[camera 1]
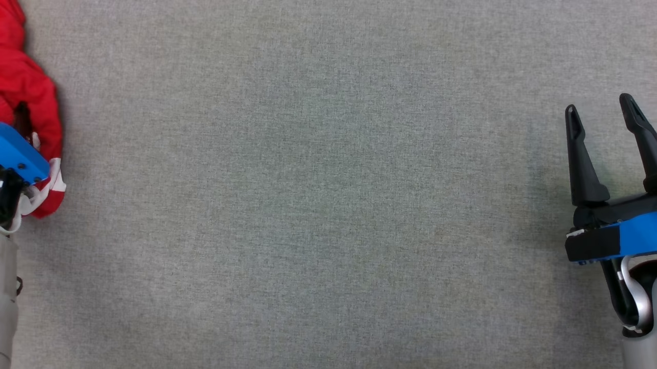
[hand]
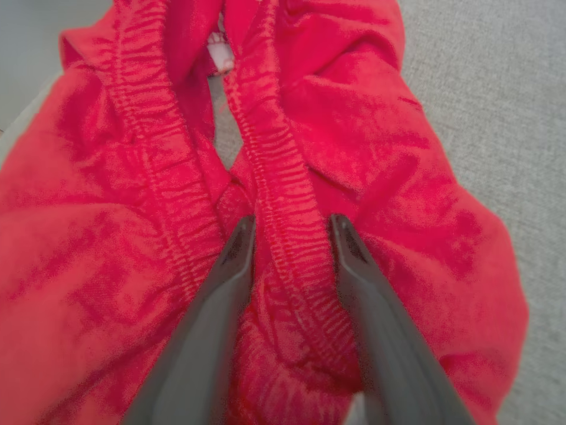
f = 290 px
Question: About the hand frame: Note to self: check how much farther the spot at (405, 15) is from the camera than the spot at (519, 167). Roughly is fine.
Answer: approx. 26 mm

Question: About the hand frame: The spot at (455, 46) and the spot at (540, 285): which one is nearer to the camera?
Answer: the spot at (540, 285)

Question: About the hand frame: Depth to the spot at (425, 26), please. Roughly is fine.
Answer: approx. 116 mm

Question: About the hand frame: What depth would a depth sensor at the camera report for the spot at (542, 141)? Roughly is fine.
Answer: approx. 93 mm

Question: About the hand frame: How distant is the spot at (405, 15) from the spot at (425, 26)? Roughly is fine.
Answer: approx. 10 mm

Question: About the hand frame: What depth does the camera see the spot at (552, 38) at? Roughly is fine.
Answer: approx. 109 mm

